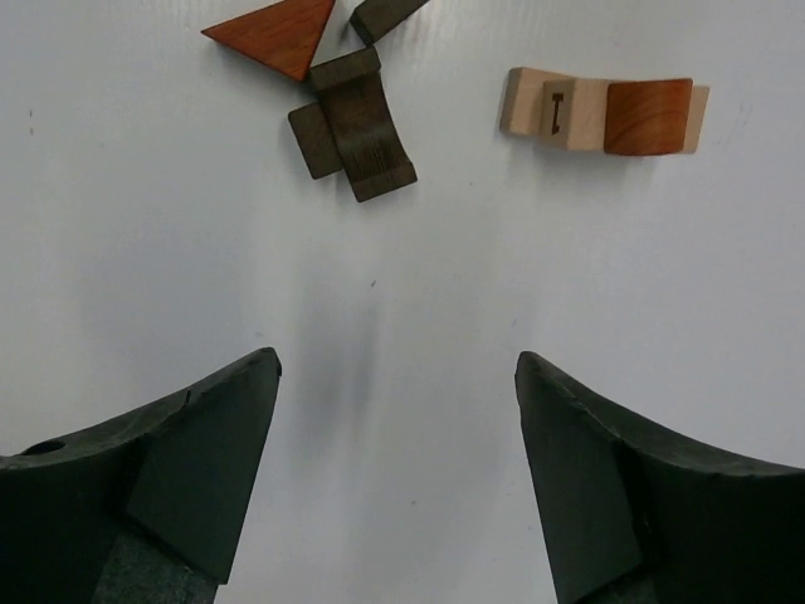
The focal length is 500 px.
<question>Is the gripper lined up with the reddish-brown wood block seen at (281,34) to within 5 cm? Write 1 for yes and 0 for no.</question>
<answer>0</answer>
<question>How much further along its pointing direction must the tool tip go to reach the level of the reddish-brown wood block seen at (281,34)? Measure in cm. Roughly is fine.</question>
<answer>The reddish-brown wood block seen at (281,34): 12 cm.</answer>
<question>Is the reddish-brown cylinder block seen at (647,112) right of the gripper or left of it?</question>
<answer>Right!</answer>
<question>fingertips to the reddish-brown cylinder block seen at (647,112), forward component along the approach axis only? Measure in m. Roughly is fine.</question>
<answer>0.11 m more.</answer>
